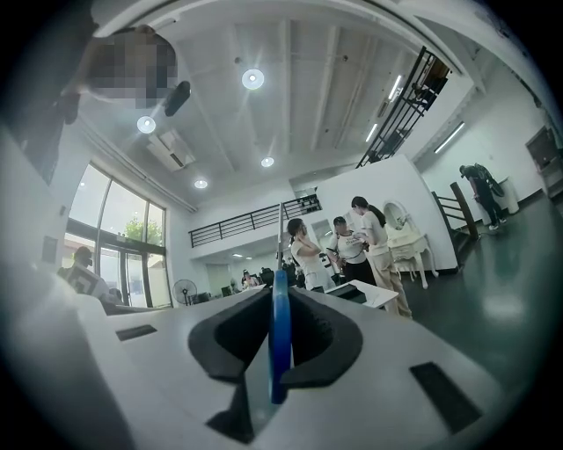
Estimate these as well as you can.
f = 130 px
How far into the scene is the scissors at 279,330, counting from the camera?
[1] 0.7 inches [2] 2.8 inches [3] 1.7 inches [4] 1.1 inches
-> [2]
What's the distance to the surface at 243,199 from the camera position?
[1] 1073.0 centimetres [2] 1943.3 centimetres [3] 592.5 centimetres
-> [3]
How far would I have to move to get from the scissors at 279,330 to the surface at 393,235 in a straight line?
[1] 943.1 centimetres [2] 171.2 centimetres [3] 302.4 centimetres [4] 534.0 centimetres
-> [3]
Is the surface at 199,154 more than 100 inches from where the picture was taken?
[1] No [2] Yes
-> [2]
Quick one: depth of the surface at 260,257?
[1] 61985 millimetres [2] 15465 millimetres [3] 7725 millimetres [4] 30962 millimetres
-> [3]
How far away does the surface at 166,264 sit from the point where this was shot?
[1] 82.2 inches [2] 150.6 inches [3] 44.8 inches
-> [2]
